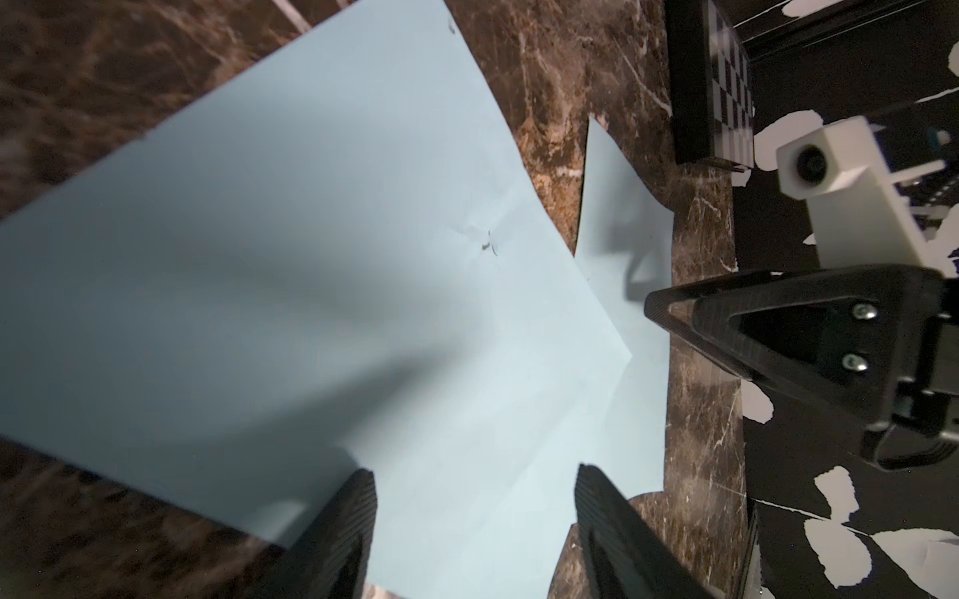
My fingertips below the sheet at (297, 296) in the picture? yes
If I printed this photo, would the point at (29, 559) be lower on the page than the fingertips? yes
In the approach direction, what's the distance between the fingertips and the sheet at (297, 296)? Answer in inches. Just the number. 0.6
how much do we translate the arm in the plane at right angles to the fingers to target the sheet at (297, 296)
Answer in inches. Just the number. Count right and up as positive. [-1.8, 1.9]
